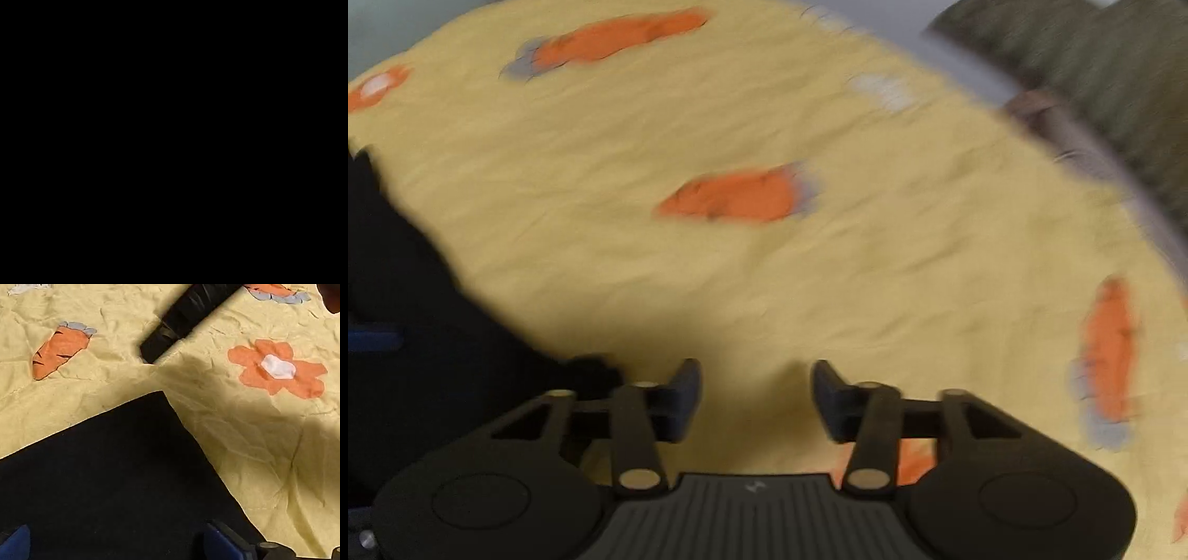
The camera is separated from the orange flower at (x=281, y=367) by 30 centimetres.
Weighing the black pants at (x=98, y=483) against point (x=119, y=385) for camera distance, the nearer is the black pants at (x=98, y=483).
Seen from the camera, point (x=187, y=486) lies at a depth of 18 centimetres.
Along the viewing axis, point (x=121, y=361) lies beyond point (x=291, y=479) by 9 centimetres.
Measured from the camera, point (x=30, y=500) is 16 centimetres away.
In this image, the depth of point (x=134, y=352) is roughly 31 centimetres.
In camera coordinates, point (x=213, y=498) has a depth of 17 centimetres.
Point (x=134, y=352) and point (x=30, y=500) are 18 centimetres apart.
